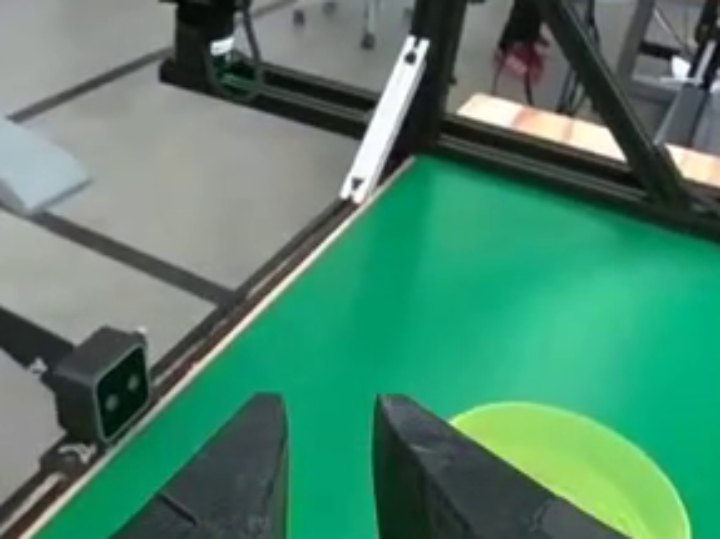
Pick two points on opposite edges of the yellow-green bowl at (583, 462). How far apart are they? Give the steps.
Actual size ≈ 11.0 cm
Opposite edges: (488, 404), (692, 528)
Size in pixels = √((692 - 488)² + (528 - 404)²) = 239 px
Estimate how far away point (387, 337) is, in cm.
56.2
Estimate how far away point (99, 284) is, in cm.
239.9
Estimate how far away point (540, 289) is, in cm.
61.9
